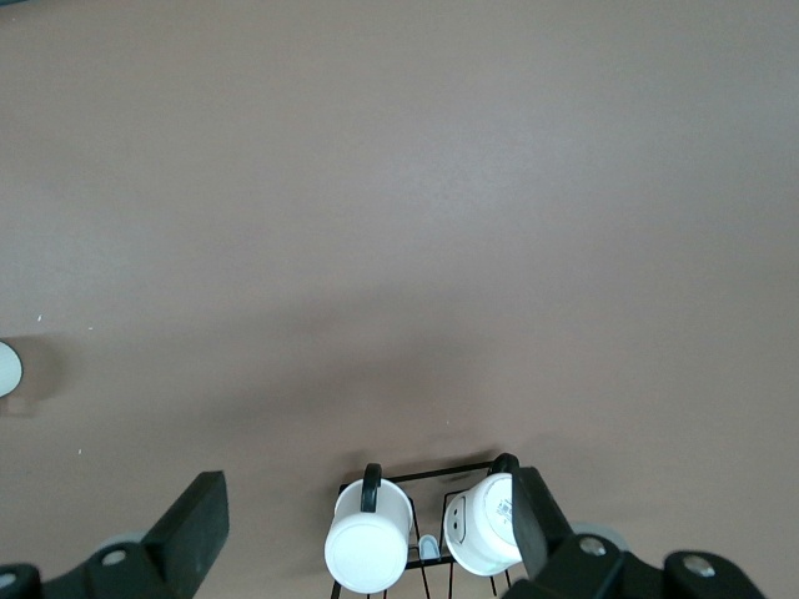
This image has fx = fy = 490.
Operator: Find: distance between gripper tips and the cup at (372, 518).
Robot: approximately 38.5 centimeters
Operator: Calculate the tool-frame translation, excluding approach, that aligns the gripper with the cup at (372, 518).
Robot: 1.8 centimeters to the left; 20.9 centimeters down
